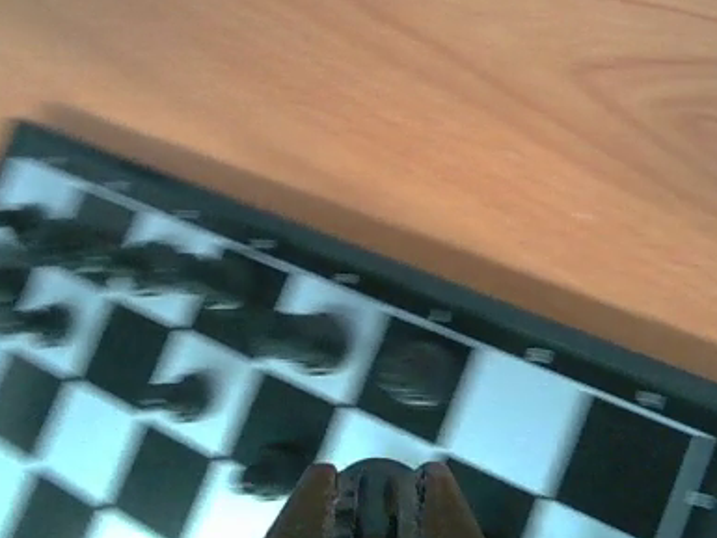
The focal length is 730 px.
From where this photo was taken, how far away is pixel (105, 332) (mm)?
about 254 millimeters

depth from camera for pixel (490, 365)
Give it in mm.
about 213 millimeters

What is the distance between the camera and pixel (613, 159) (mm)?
about 228 millimeters

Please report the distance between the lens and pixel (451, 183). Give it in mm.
about 243 millimeters

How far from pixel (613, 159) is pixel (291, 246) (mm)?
about 107 millimeters

